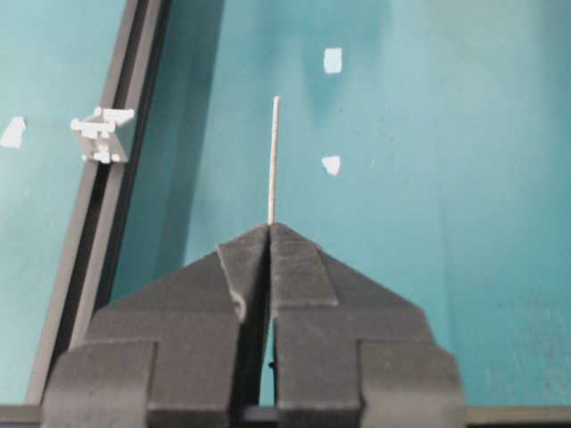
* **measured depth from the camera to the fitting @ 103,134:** 0.254 metres
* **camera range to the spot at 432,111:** 0.336 metres
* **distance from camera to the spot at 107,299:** 0.261 metres
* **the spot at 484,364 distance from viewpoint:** 0.276 metres
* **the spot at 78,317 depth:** 0.245 metres
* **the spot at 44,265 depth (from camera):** 0.292 metres
